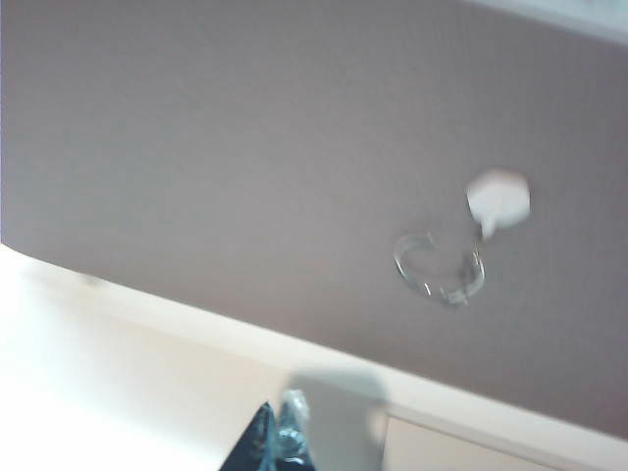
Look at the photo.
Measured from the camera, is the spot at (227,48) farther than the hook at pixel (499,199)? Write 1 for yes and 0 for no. 0
